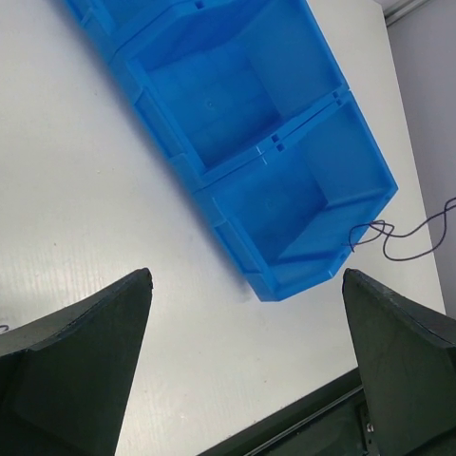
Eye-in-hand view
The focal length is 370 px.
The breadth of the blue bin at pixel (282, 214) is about 14.6cm.
